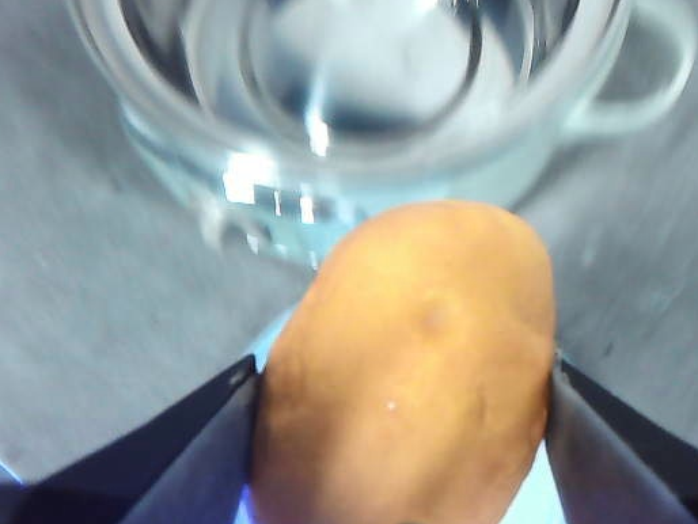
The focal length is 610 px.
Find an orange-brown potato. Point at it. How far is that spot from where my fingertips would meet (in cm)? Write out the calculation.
Where the fingertips would meet: pixel (400, 371), depth: about 13.4 cm
Orange-brown potato: pixel (403, 414), depth: about 9.8 cm
Forward = object depth - fingertip depth = 9.8 - 13.4 = -3.6 cm
Right of the fingertips: about 0.1 cm
Down from the fingertips: about 0.0 cm
Total distance = sqrt(forward^2 + right^2 + down^2) = sqrt((-3.6)^2 + 0.1^2 + 0.0^2) = 3.6 cm
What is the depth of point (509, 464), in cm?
10.8
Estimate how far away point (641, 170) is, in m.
0.369
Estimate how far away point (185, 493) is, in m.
0.096
